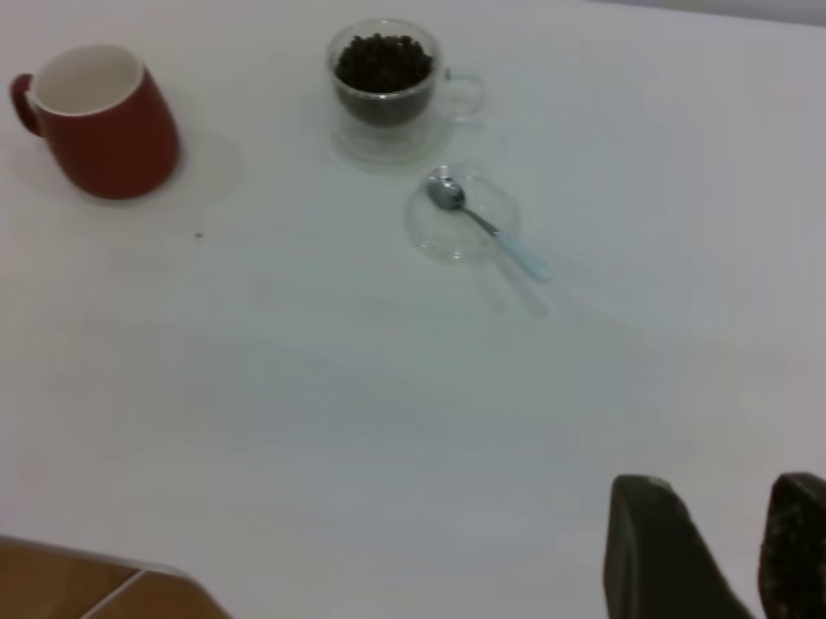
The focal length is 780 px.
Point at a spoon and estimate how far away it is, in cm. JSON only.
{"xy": [445, 192], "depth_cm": 60.0}
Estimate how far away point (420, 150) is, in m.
0.627
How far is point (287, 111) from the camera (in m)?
0.650
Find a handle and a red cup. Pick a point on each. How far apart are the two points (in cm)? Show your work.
Handle: pixel (23, 83), depth ≈ 58.0 cm
Red cup: pixel (96, 103), depth ≈ 57.5 cm
Gap across the image ≈ 5.8 cm
Depth gap = 58.0 - 57.5 = 0.5 cm
Straight-line distance = sqrt(gap across the image^2 + depth gap^2) = sqrt(5.8^2 + 0.5^2) = 5.8 cm
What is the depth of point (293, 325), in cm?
54.3
